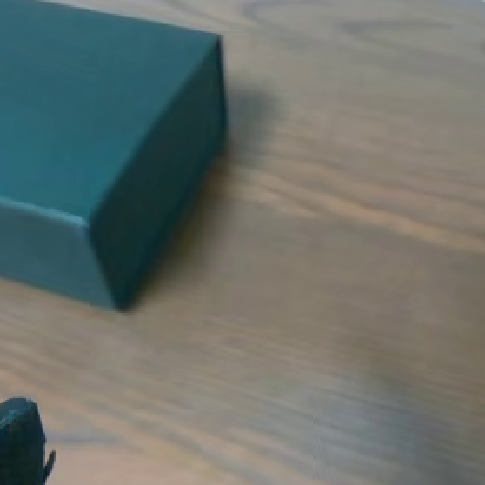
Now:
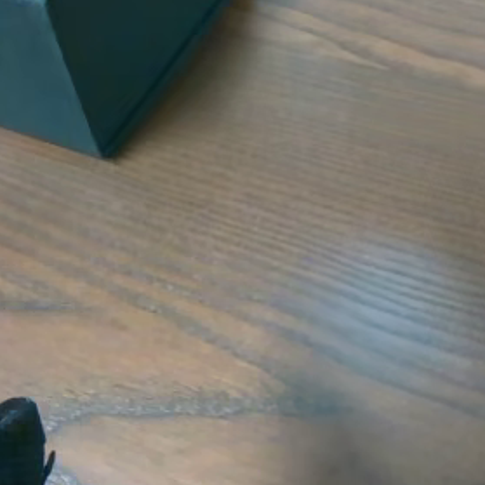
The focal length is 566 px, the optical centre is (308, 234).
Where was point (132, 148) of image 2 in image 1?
[140, 301]
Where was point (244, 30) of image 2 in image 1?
[222, 192]
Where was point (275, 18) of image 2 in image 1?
[246, 179]
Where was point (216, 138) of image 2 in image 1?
[204, 289]
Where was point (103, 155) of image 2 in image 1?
[118, 309]
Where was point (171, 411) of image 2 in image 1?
out of view
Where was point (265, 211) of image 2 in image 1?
[243, 350]
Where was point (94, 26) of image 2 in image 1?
[115, 228]
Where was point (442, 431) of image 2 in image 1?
out of view
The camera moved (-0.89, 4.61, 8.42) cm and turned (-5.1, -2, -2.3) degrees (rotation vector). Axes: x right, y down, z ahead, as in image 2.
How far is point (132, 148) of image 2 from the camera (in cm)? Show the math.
In image 1: (140, 301)
Lens distortion: small
Without the rotation = (140, 301) rotated by (5.1, 2, 2.3) degrees = (161, 244)
Shift in y = 244 - 148 = 96 px
Pixels from centre = 244 - 234 = 10 px
Depth = (focal length × move down - pixels from centre × move ahead) / shift = (566 × 4.61 - 10 × 8.42) / 96 = (2609.26 - 84.2) / 96 = 2525.06 / 96 = 26.3 cm
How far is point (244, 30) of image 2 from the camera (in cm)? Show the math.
In image 1: (222, 192)
Lens distortion: small
Without the rotation = (222, 192) rotated by (5.1, 2, 2.3) degrees = (244, 138)
Shift in y = 138 - 30 = 108 px
Pixels from centre = 138 - 234 = -96 px
Depth = (focal length × move down - pixels from centre × move ahead) / shift = (566 × 4.61 - (-96) × 8.42) / 108 = (2609.26 - (-808.32)) / 108 = 3417.58 / 108 = 31.6 cm
